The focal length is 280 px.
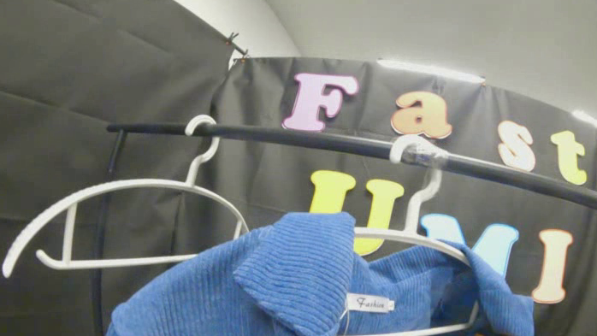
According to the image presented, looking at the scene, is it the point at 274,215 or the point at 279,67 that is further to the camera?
the point at 279,67

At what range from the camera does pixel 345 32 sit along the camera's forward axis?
2.904 meters

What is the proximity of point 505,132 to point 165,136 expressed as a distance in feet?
4.547

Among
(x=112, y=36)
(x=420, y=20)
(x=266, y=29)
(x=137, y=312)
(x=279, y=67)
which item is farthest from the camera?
(x=266, y=29)

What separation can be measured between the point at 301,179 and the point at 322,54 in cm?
310.2

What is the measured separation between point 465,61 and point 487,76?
1.165ft

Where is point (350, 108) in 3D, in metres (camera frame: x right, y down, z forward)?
(0.220, -0.296, 1.134)

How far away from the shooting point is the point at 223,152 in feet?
3.851

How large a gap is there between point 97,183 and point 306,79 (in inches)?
40.38

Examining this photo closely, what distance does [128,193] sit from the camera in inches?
35.91

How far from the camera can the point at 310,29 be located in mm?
3047

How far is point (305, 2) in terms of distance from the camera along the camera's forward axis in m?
2.542

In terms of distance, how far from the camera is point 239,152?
1.183 meters

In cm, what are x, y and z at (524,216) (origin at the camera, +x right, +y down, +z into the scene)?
(75.3, 14.3, 65.9)

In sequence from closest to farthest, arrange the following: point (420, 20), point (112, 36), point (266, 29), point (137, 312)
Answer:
point (137, 312) < point (112, 36) < point (420, 20) < point (266, 29)

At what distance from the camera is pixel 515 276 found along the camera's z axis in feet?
1.953

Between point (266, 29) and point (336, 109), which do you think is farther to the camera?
point (266, 29)

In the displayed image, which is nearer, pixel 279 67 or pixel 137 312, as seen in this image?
pixel 137 312

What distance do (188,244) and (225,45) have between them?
1.256m

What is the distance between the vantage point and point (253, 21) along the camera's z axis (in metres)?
2.397

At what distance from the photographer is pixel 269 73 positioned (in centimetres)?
133.5

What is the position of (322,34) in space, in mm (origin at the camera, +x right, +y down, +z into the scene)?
(300, -1948, 3087)

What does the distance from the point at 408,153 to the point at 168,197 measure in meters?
1.094
